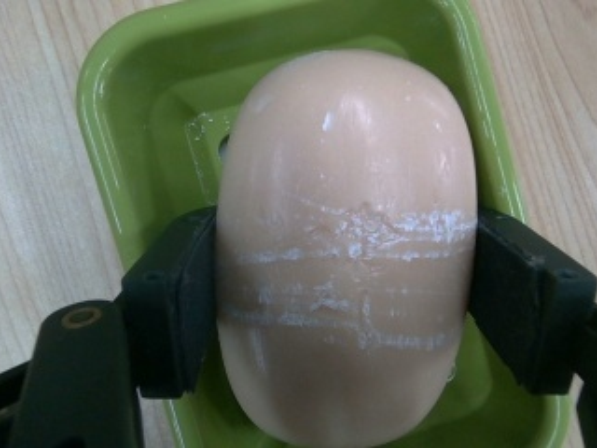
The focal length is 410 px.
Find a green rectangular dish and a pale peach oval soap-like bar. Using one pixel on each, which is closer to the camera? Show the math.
Green rectangular dish: at (174, 66), depth ≈ 9.9 cm
Pale peach oval soap-like bar: at (347, 202), depth ≈ 7.6 cm
Depths: 7.6 < 9.9
Closer to the camera: pale peach oval soap-like bar
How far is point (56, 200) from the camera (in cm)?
11.8
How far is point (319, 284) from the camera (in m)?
0.077
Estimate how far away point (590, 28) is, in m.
0.133
